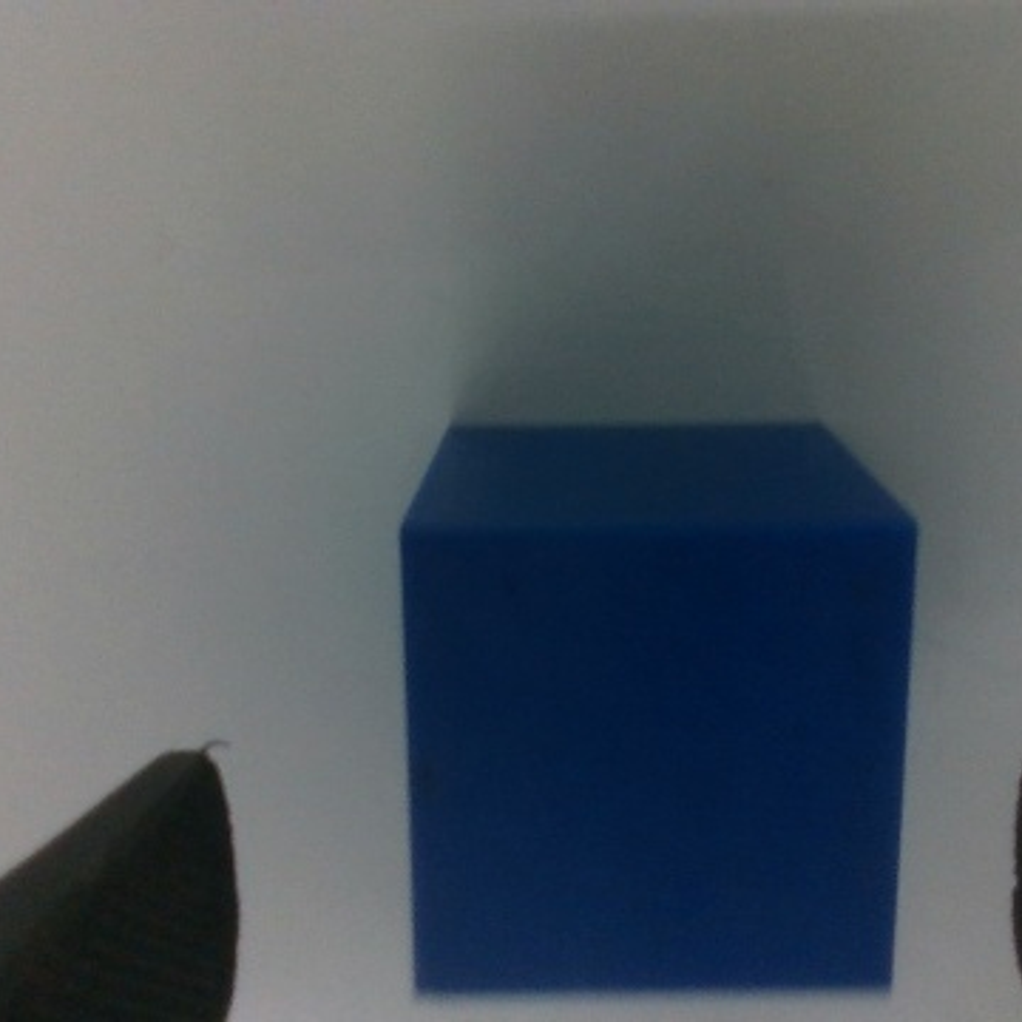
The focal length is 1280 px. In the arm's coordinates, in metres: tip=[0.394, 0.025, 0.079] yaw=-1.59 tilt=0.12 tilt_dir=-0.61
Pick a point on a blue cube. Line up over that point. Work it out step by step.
Blue cube: at (657, 569)
Where the gripper would land: (599, 734)
Error right in the image ≈ 0.007 m
Error up in the image ≈ 0.018 m
Image right, in the arm's axes = (cos(yaw), sin(yaw)) = (cos(-1.59), sin(-1.59)) = (-0.019, -1.000)
Image up, in the arm's axes = (-sin(yaw), cos(yaw)) = (1.000, -0.019)
Move = error right × image right + error up × image up = 0.007 × (-0.019, -1.000) + 0.018 × (1.000, -0.019) = (0.018, -0.007) m
Target = tip + move = (0.394, 0.025) + (0.018, -0.007) = (0.412, 0.018) m
Length of the move = √(0.018² + (-0.007)²) = 0.019 m
Lined up already (within 0.02 m)? 0.019 < 0.02, so yes
